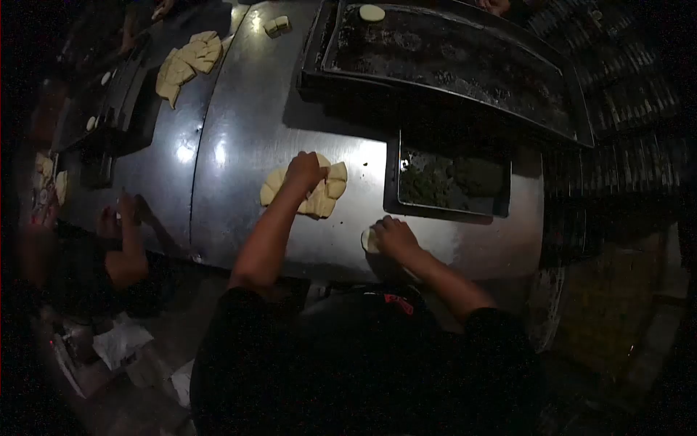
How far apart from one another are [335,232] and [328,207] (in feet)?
0.249

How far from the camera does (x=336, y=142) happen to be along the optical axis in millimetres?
575

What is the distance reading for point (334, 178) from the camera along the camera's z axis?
1.786 feet

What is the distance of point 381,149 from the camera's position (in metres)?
0.586

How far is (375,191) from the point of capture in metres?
0.586

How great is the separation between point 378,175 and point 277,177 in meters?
0.264

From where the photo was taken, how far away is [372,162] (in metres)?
0.586

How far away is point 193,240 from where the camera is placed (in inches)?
21.79

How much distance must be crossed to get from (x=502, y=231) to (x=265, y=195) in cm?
74.3

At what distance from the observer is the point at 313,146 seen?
0.567 meters

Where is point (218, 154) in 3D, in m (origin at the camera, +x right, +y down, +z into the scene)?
(-0.403, -0.183, 0.551)

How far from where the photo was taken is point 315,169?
18.71 inches

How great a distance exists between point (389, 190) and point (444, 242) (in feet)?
0.709

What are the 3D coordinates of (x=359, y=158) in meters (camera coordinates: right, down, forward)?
(0.010, -0.156, 0.581)

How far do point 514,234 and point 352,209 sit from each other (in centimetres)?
58.8

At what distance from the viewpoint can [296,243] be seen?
1.892ft

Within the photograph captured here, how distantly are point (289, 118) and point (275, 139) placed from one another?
0.225ft

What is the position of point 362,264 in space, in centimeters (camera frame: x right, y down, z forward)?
(1.9, 12.6, 58.1)
